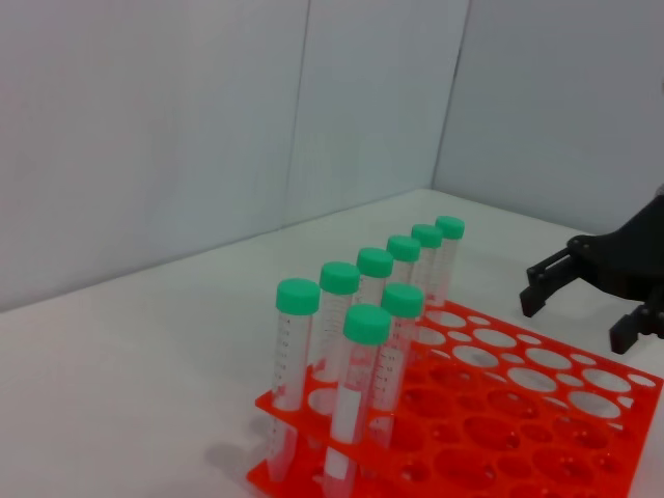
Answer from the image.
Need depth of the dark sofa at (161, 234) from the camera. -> I can't find the dark sofa in this picture.
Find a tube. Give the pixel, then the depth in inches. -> (355, 392), 11.6 inches
